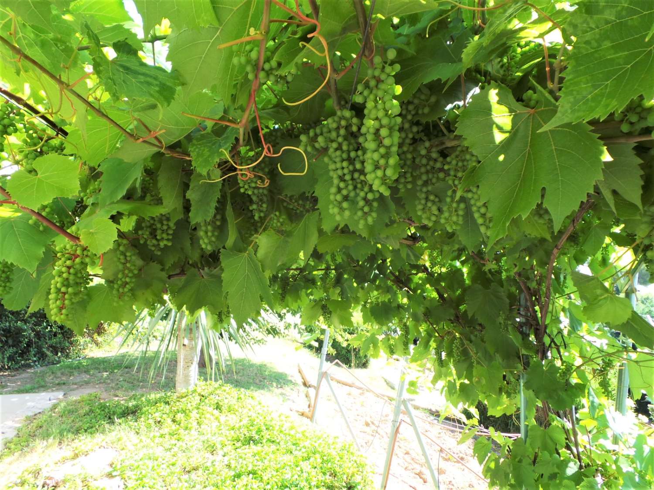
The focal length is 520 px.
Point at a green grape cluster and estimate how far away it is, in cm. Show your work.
Position in the image: (380, 123)
Edge pixels: (380, 57), (381, 193)
Apparent span = √((381 - 380)² + (193 - 57)²) = 136 px
Physical span ≈ 19.8 cm
Distance = focal length × physical span / apparent span = 520 × 19.8 / 136 = 75.7 cm
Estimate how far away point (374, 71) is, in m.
0.738
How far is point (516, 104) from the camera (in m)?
0.781
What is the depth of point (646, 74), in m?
0.655
